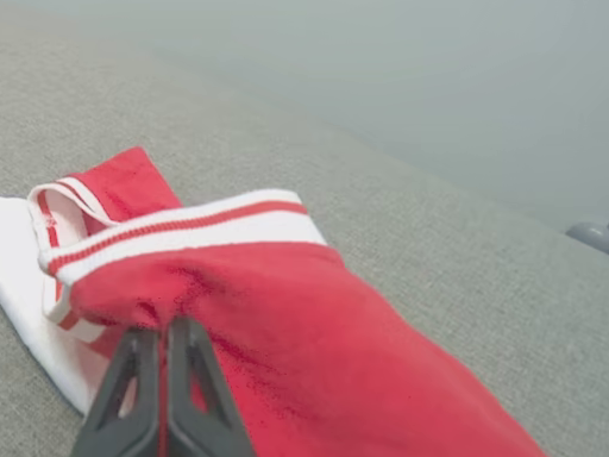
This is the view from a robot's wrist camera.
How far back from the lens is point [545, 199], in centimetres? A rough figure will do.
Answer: Its depth is about 65 centimetres.
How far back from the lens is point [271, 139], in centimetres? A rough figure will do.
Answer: Its depth is about 37 centimetres.
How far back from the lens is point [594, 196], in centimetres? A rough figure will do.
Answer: Its depth is about 63 centimetres.
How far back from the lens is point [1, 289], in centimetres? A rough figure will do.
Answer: Its depth is about 20 centimetres.
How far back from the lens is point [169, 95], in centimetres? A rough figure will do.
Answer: Its depth is about 39 centimetres.
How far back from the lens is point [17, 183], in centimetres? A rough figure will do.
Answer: Its depth is about 27 centimetres.
